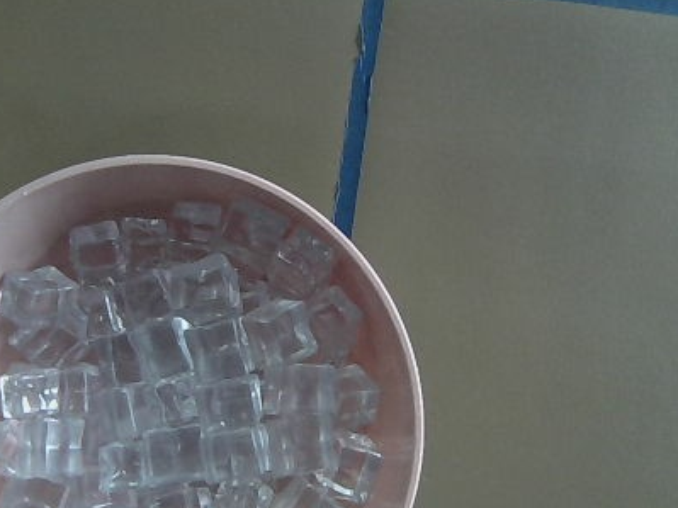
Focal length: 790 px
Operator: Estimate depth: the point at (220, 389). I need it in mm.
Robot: 329 mm
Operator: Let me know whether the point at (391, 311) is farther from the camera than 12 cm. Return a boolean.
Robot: True
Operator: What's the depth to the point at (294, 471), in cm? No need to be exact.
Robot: 33 cm
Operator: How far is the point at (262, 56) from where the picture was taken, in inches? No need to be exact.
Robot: 15 in
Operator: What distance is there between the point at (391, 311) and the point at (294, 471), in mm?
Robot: 92 mm
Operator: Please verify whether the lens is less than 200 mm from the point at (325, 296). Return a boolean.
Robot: False
